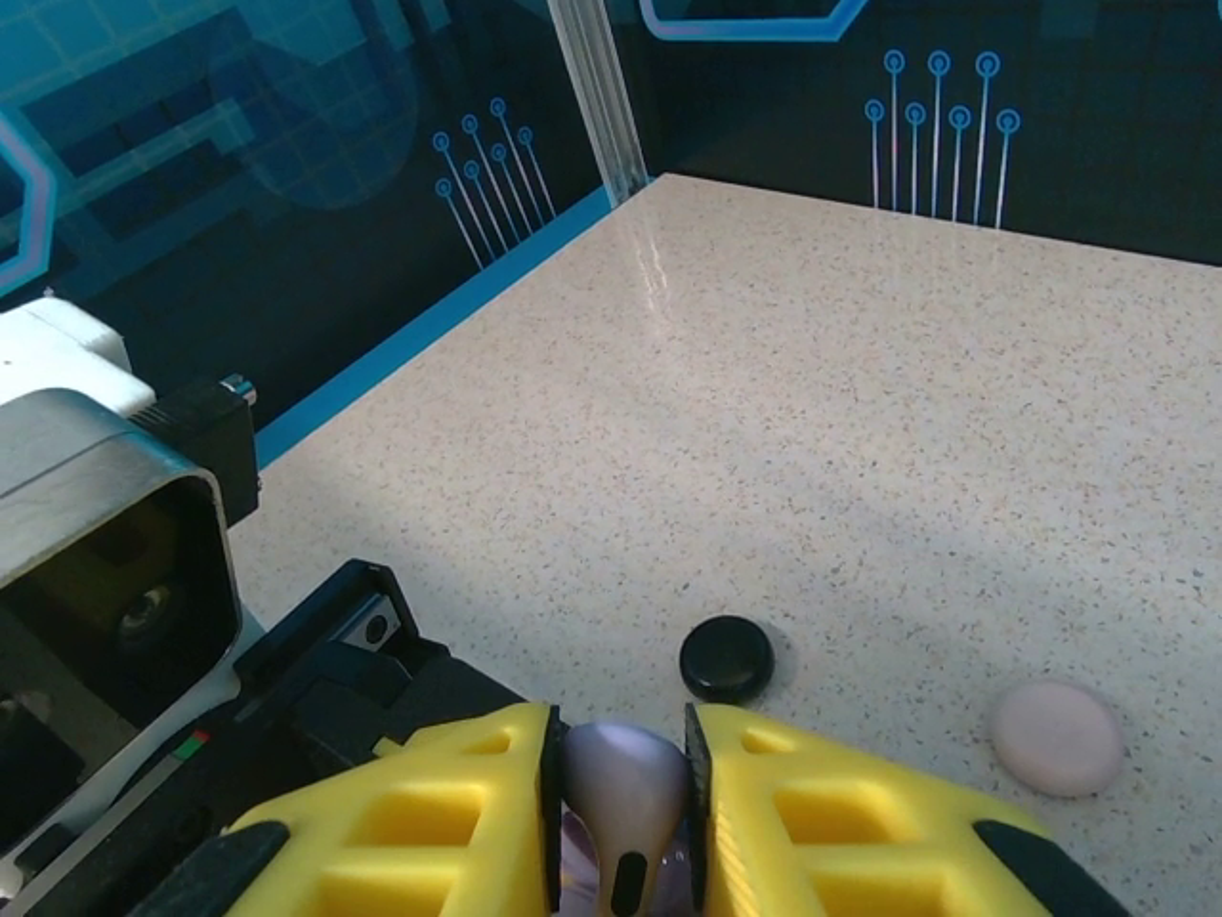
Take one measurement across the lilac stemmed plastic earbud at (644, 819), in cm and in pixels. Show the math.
Real span ≈ 1.1 cm
Edge pixels: (581, 819), (680, 819)
Span in pixels = 680 − 581 = 99 px
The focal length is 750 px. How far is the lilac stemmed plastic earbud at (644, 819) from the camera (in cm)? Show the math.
Depth = focal length × real span / span in pixels = 750 × 1.1 / 99 = 8.3 cm
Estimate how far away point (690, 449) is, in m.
0.52
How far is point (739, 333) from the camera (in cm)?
59.7
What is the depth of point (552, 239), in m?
0.82
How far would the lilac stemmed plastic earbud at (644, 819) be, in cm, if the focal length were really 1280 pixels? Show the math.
Depth = focal length × real span / span in pixels = 1280 × 1.1 / 99 = 14.2 cm
